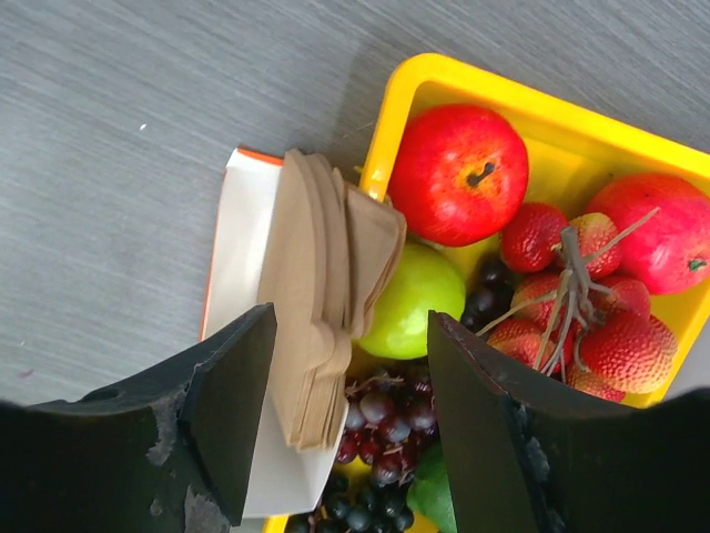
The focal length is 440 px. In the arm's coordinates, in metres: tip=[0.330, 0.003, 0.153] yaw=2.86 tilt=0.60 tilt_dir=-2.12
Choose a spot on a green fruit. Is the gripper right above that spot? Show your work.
Green fruit: at (415, 300)
Where the gripper would land: (332, 279)
Offset right in the picture ≈ 0.048 m
Offset up in the picture ≈ -0.025 m
Picture right, in the arm's axes = (cos(yaw), sin(yaw)) = (cos(2.86), sin(2.86)) = (-0.961, 0.278)
Picture up, in the arm's axes = (-sin(yaw), cos(yaw)) = (-0.278, -0.961)
Move = offset right × picture right + offset up × picture up = 0.048 × (-0.961, 0.278) + (-0.025) × (-0.278, -0.961) = (-0.039, 0.037) m
Goal = tip + move = (0.330, 0.003) + (-0.039, 0.037) = (0.291, 0.040) m
Distance to move = √((-0.039)² + 0.037²) = 0.054 m
Lined up (within 0.02 m)? 0.054 ≥ 0.02, so no
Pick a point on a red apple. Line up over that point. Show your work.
Red apple: at (462, 173)
Where the gripper would land: (332, 279)
Offset right in the picture ≈ 0.067 m
Offset up in the picture ≈ 0.042 m
Picture right, in the arm's axes = (cos(yaw), sin(yaw)) = (cos(2.86), sin(2.86)) = (-0.961, 0.278)
Picture up, in the arm's axes = (-sin(yaw), cos(yaw)) = (-0.278, -0.961)
Move = offset right × picture right + offset up × picture up = 0.067 × (-0.961, 0.278) + 0.042 × (-0.278, -0.961) = (-0.076, -0.022) m
Goal = tip + move = (0.330, 0.003) + (-0.076, -0.022) = (0.254, -0.019) m
Distance to move = √((-0.076)² + (-0.022)²) = 0.079 m
Lined up already (within 0.02 m)? 0.079 ≥ 0.02, so no
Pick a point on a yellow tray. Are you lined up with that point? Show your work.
Yellow tray: at (467, 83)
Where the gripper would land: (332, 279)
Offset right in the picture ≈ 0.068 m
Offset up in the picture ≈ 0.084 m
Picture right, in the arm's axes = (cos(yaw), sin(yaw)) = (cos(2.86), sin(2.86)) = (-0.961, 0.278)
Picture up, in the arm's axes = (-sin(yaw), cos(yaw)) = (-0.278, -0.961)
Move = offset right × picture right + offset up × picture up = 0.068 × (-0.961, 0.278) + 0.084 × (-0.278, -0.961) = (-0.089, -0.062) m
Goal = tip + move = (0.330, 0.003) + (-0.089, -0.062) = (0.241, -0.059) m
Distance to move = √((-0.089)² + (-0.062)²) = 0.108 m
Lined up (within 0.02 m)? 0.108 ≥ 0.02, so no
